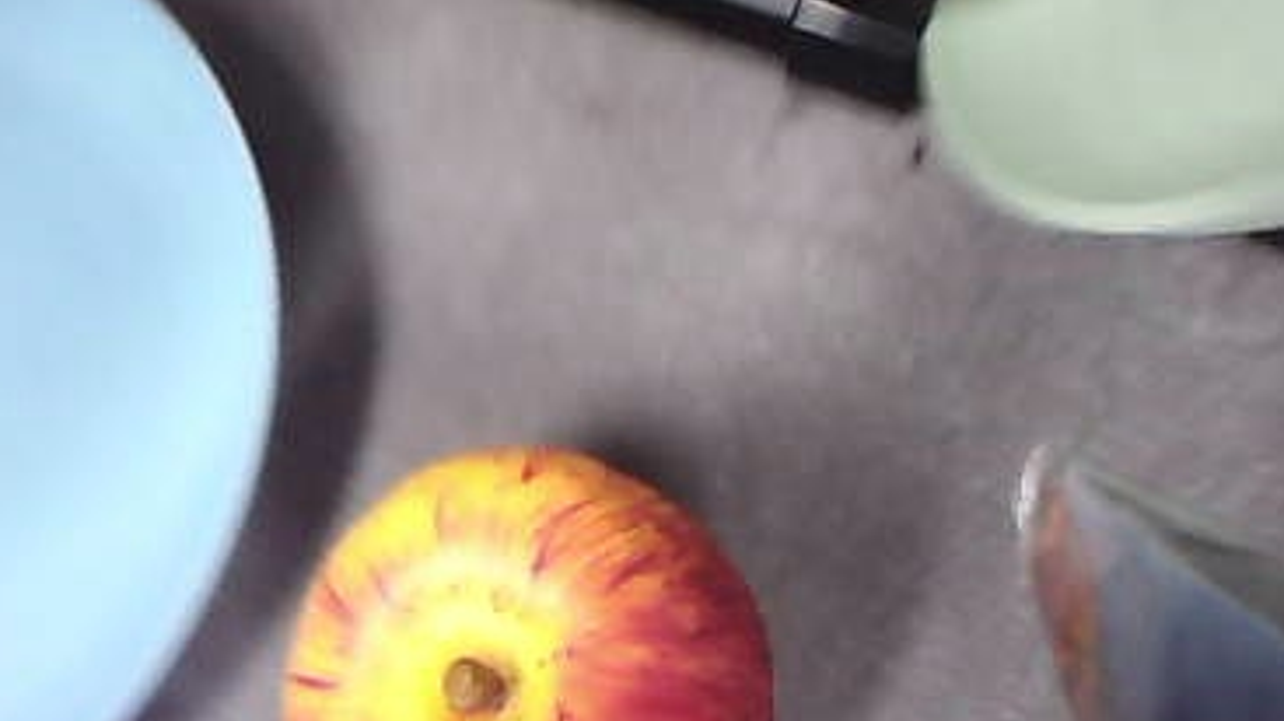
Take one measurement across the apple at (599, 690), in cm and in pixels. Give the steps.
Real size ~ 6.8 cm
Opposite edges: (285, 685), (771, 694)
Apparent size = sqrt((771 - 285)**2 + (694 - 685)**2) = 486 px
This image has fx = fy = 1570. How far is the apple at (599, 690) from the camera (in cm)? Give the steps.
Distance = focal length * real size / apparent size = 1570 * 6.8 / 486 = 22.0 cm
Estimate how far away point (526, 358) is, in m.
0.294
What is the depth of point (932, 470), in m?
0.273
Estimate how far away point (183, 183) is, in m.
0.306
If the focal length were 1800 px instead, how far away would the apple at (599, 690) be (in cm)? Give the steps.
Distance = focal length * real size / apparent size = 1800 * 6.8 / 486 = 25.2 cm
